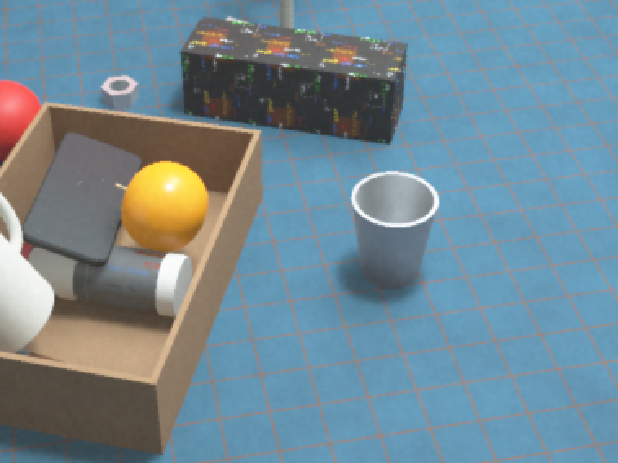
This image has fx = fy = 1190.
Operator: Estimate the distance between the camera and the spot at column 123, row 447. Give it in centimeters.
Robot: 86.1 cm
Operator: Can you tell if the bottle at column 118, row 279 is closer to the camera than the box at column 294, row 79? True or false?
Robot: true
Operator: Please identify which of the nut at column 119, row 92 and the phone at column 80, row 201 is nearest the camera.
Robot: the phone
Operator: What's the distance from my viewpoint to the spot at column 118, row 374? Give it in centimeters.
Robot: 81.4 cm
